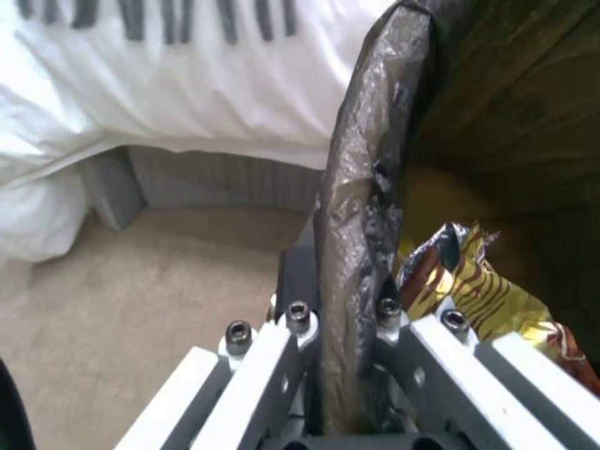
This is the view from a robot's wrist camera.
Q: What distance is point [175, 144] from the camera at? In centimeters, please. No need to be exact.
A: Its depth is about 59 cm.
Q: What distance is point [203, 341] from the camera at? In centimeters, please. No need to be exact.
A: Its depth is about 61 cm.
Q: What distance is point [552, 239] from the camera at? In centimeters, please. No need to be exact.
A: Its depth is about 21 cm.
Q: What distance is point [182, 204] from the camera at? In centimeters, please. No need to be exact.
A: Its depth is about 81 cm.
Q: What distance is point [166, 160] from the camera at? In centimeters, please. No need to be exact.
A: Its depth is about 73 cm.
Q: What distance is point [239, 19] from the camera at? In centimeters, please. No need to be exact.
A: Its depth is about 43 cm.
